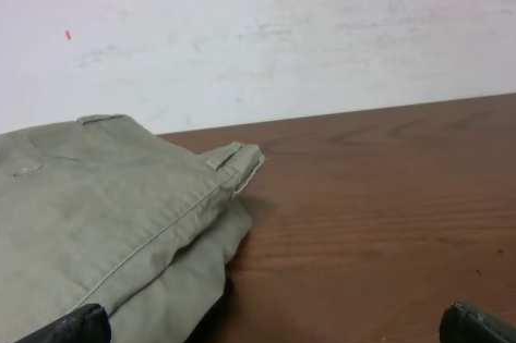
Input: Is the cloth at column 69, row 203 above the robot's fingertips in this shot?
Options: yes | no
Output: yes
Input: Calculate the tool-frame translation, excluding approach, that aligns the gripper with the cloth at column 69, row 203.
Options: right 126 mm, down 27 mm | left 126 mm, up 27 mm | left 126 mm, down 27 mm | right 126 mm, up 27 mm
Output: left 126 mm, down 27 mm
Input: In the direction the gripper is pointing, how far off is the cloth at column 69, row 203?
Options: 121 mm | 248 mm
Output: 121 mm
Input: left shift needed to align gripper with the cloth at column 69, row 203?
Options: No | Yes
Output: Yes
